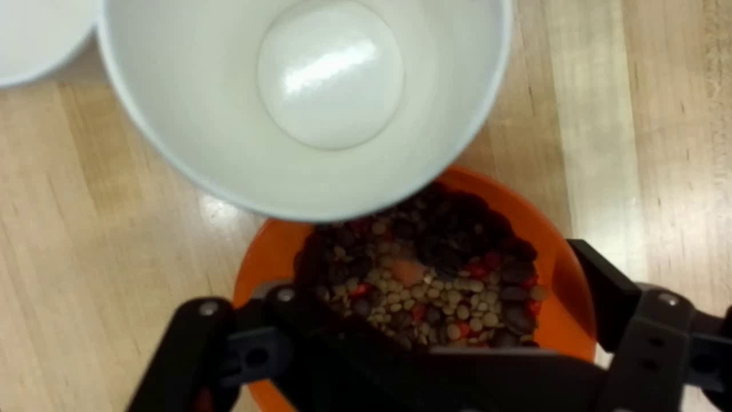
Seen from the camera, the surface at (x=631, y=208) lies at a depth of one hundred sixty-five millimetres.
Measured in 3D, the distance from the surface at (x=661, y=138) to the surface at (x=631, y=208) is twenty-eight millimetres.
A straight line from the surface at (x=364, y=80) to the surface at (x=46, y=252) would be one hundred eighty-three millimetres long.
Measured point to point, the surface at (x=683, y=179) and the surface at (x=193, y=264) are two hundred eleven millimetres apart.
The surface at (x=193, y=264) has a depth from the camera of two hundred millimetres.
